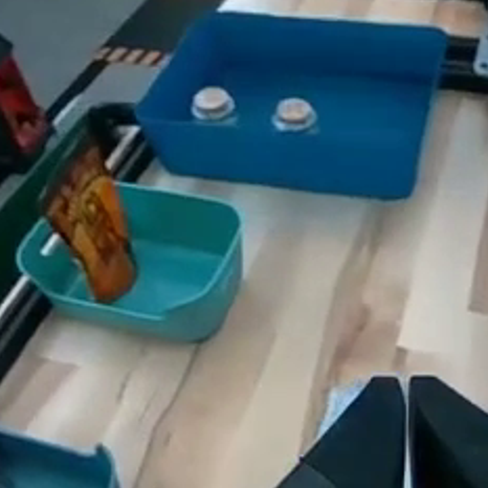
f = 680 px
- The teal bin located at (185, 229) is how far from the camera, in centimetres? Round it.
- 55 centimetres.
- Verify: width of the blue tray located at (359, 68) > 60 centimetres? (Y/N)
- N.
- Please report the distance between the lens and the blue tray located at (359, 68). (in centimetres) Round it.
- 69 centimetres.
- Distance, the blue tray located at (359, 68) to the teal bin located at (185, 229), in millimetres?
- 272 millimetres.
